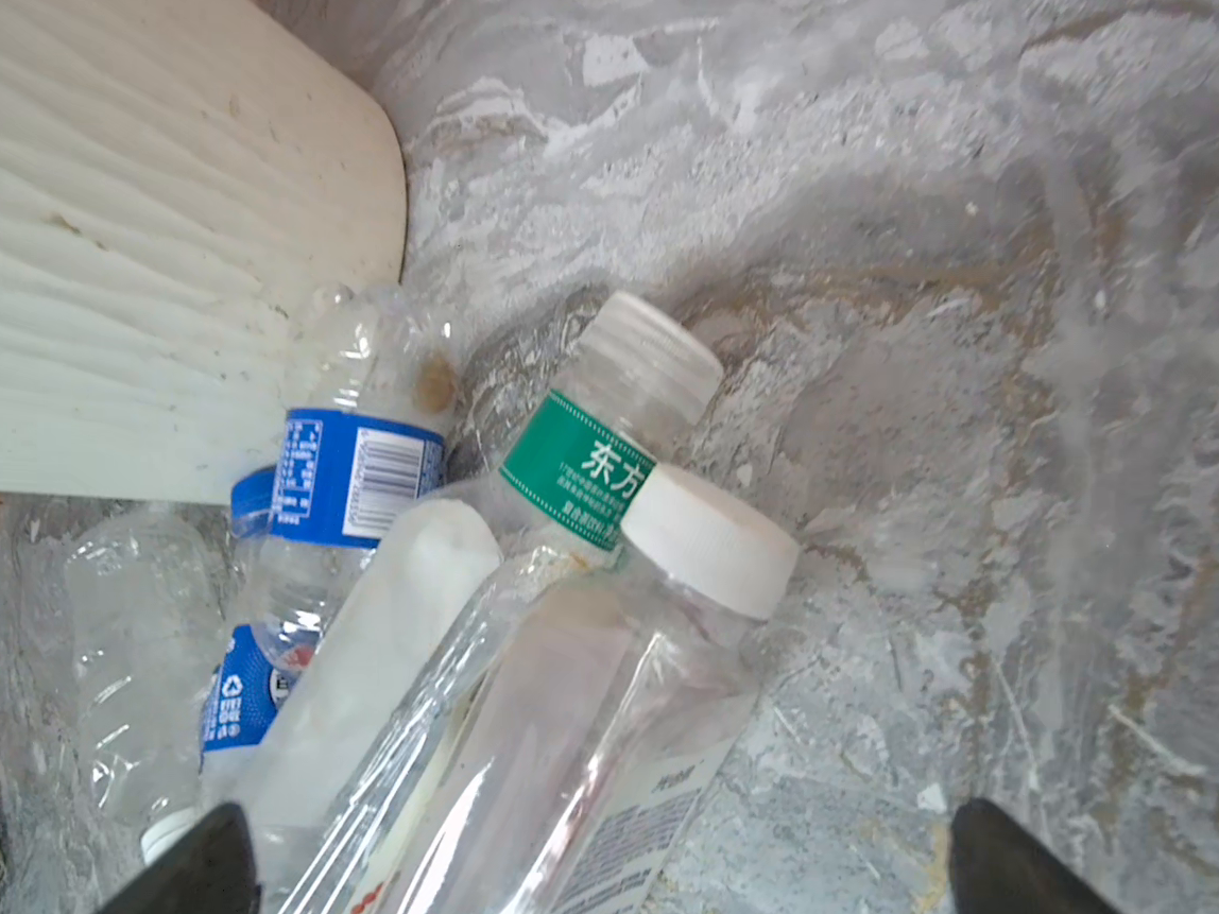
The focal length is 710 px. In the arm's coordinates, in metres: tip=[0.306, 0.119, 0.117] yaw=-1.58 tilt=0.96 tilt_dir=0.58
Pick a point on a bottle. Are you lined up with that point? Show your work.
Bottle: pixel (617, 702)
Where the gripper would land, going straight down: (855, 756)
Error right in the image ≈ -0.029 m
Error up in the image ≈ 0.014 m
Image right, in the arm's axes = (cos(yaw), sin(yaw)) = (cos(-1.58), sin(-1.58)) = (-0.009, -1.000)
Image up, in the arm's axes = (-sin(yaw), cos(yaw)) = (1.000, -0.009)
Move = error right · image right + error up · image up = -0.029 · (-0.009, -1.000) + 0.014 · (1.000, -0.009) = (0.014, 0.029) m
Target = tip + move = (0.306, 0.119) + (0.014, 0.029) = (0.320, 0.148) m
Distance to move = √(0.014² + 0.029²) = 0.032 m
Lined up (within 0.02 m)? 0.032 ≥ 0.02, so no
